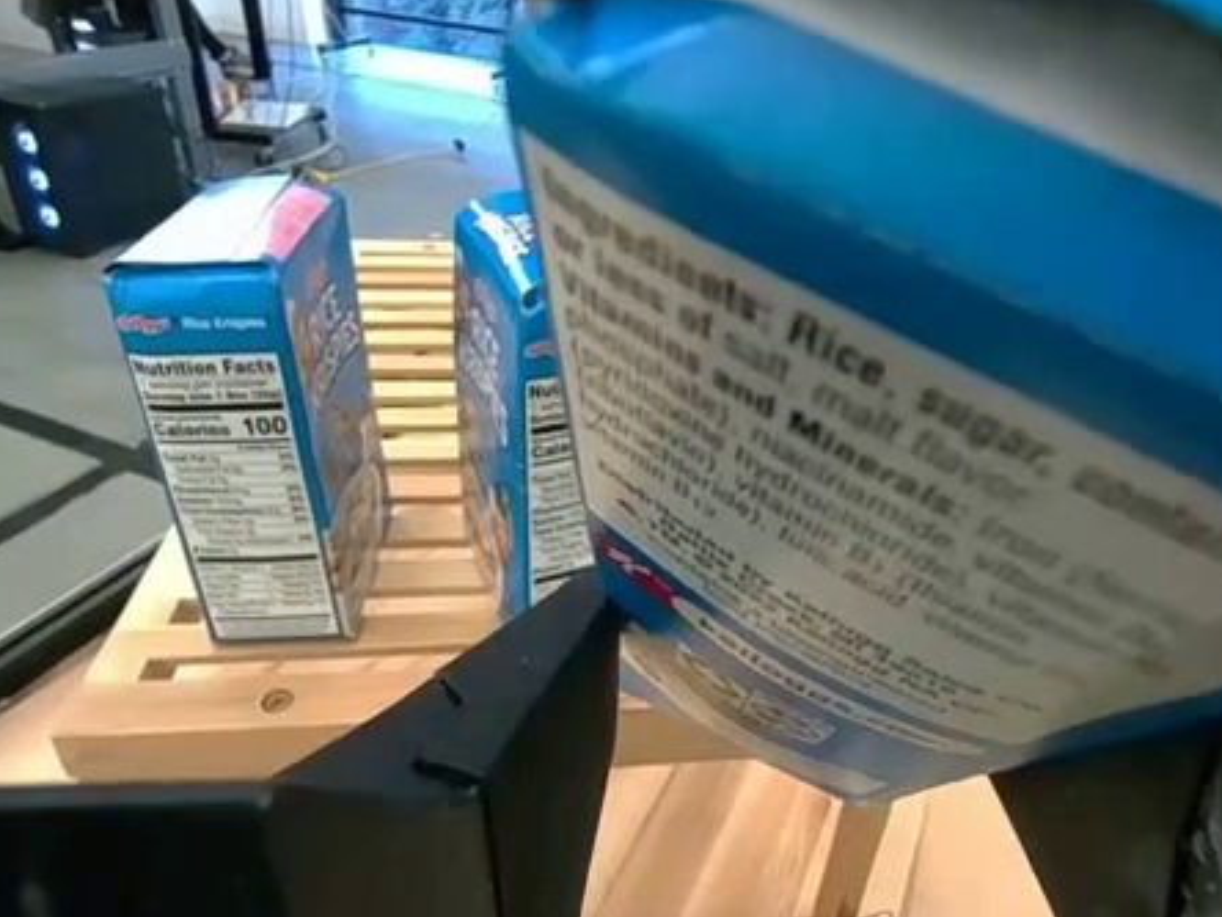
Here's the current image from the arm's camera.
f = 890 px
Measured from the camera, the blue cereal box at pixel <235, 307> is 21 cm away.
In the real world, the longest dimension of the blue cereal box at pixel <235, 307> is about 13 cm.
